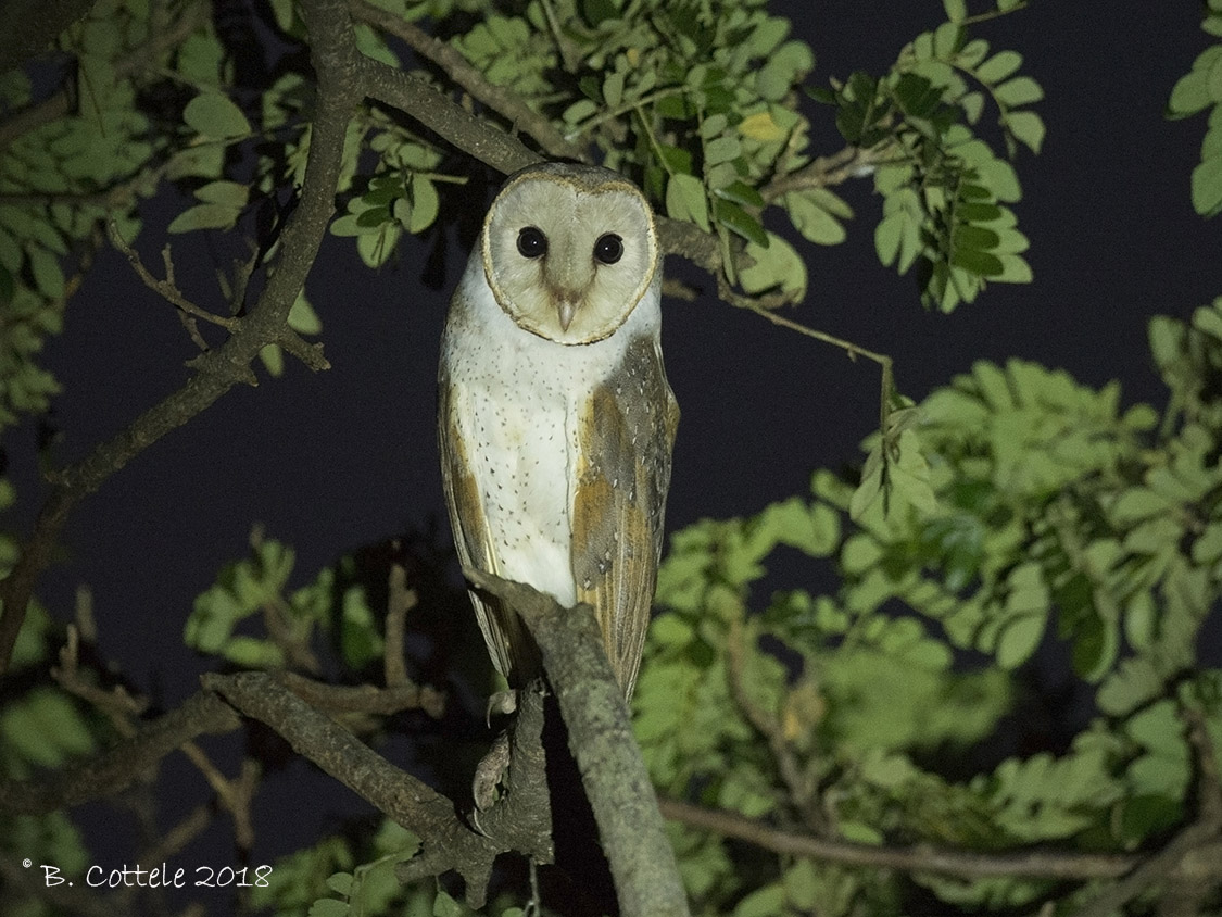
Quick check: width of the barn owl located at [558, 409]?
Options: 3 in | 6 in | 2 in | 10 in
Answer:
6 in
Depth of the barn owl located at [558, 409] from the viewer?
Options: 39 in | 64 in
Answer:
39 in
